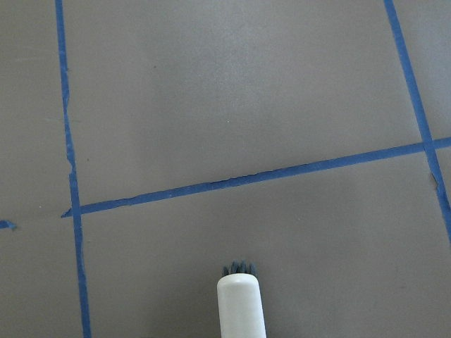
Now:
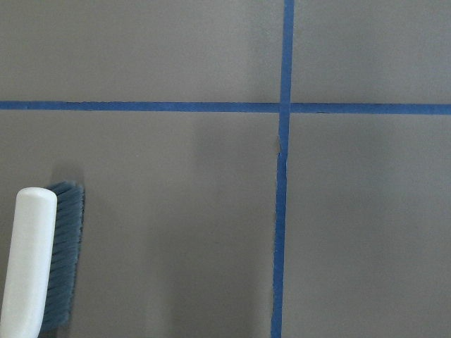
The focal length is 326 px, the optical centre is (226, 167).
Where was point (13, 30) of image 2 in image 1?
[138, 124]
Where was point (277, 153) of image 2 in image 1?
[436, 189]
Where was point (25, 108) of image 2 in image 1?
[170, 196]
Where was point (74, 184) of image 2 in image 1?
[241, 261]
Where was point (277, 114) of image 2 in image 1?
[424, 153]
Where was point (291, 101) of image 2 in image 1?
[433, 138]
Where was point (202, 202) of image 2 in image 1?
[377, 250]
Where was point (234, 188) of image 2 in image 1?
[404, 230]
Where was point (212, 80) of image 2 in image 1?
[353, 134]
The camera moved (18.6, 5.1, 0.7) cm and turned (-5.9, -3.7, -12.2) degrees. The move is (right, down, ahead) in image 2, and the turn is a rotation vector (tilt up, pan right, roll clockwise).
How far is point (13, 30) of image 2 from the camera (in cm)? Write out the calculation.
Match in image 1: (138, 124)
Lens distortion: small
With the camera's turn undone = (138, 124) rotated by (5.9, 3.7, 12.2) degrees = (173, 75)
Disparity in x = 173 - 13 = 160 px
Pixels from centre = 173 - 226 = -53 px
Depth = (focal length · move right - pixels from centre · move ahead) / disparity = (326 · 18.6 - (-53) · 0.7) / 160 = (6063.6 - (-37.1)) / 160 = 6100.7 / 160 = 38.1 cm
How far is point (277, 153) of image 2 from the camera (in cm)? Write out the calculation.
Match in image 1: (436, 189)
Lens distortion: small
With the camera's turn undone = (436, 189) rotated by (5.9, 3.7, 12.2) degrees = (459, 204)
Disparity in x = 459 - 277 = 182 px
Pixels from centre = 459 - 226 = 233 px
Depth = (focal length · move right - pixels from centre · move ahead) / disparity = (326 · 18.6 - 233 · 0.7) / 182 = (6063.6 - 163.1) / 182 = 5900.5 / 182 = 32.4 cm
